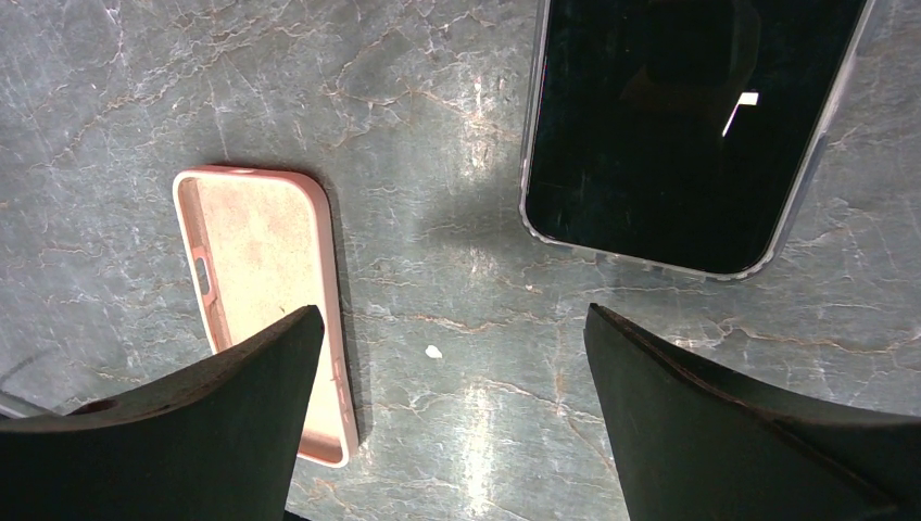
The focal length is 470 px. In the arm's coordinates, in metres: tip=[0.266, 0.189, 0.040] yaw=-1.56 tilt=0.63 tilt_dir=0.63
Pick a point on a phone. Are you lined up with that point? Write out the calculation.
Phone: at (689, 87)
Where the gripper would land if lowered vertically: (485, 279)
Error right in the image ≈ 0.059 m
Error up in the image ≈ 0.069 m
Image right, in the arm's axes = (cos(yaw), sin(yaw)) = (cos(-1.56), sin(-1.56)) = (0.011, -1.000)
Image up, in the arm's axes = (-sin(yaw), cos(yaw)) = (1.000, 0.011)
Move = error right * image right + error up * image up = 0.059 * (0.011, -1.000) + 0.069 * (1.000, 0.011) = (0.070, -0.058) m
New position = tip + move = (0.266, 0.189) + (0.070, -0.058) = (0.336, 0.131) m
Length of the move = sqrt(0.070^2 + (-0.058)^2) = 0.091 m
Lined up (within 0.02 m)? 0.091 >= 0.02, so no
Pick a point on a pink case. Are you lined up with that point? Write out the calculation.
Pink case: at (254, 212)
Where the gripper would land if lowered vertically: (485, 279)
Error right in the image ≈ -0.106 m
Error up in the image ≈ 0.017 m
Image right, in the arm's axes = (cos(yaw), sin(yaw)) = (cos(-1.56), sin(-1.56)) = (0.011, -1.000)
Image up, in the arm's axes = (-sin(yaw), cos(yaw)) = (1.000, 0.011)
Move = error right * image right + error up * image up = -0.106 * (0.011, -1.000) + 0.017 * (1.000, 0.011) = (0.016, 0.106) m
New position = tip + move = (0.266, 0.189) + (0.016, 0.106) = (0.282, 0.295) m
Length of the move = sqrt(0.016^2 + 0.106^2) = 0.107 m
Lined up (within 0.02 m)? 0.107 >= 0.02, so no
